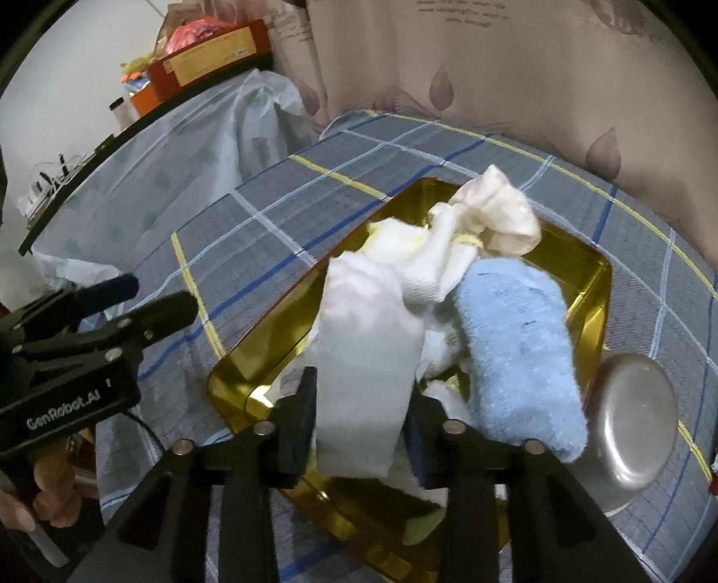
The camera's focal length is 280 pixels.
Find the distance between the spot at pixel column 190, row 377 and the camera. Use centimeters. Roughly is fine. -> 20
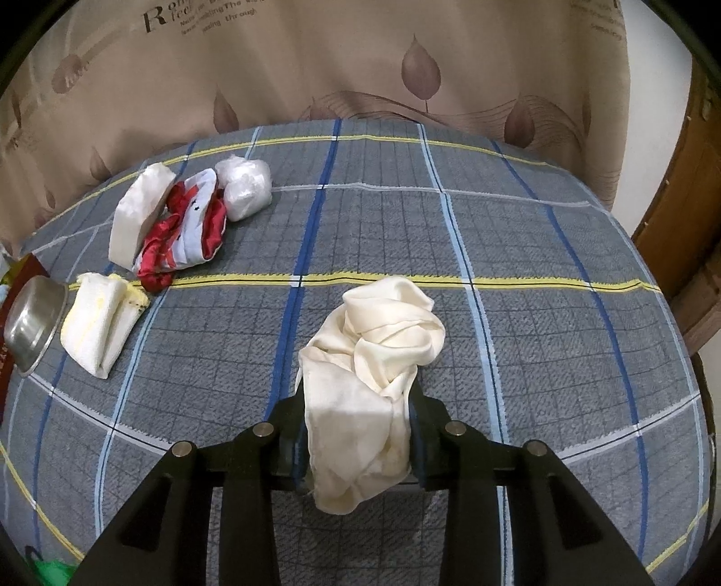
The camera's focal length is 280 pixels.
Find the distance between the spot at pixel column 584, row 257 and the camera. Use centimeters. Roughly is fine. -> 17
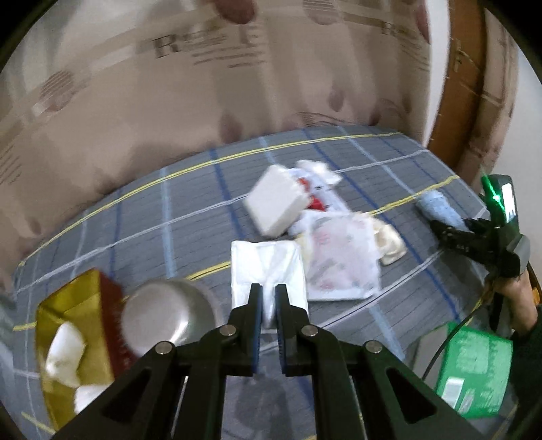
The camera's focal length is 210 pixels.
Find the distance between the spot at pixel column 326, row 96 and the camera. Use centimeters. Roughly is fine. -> 40
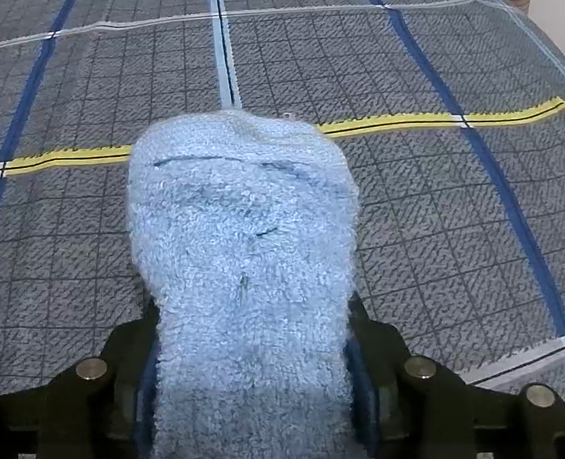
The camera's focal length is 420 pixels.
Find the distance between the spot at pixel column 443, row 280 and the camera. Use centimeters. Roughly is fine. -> 13
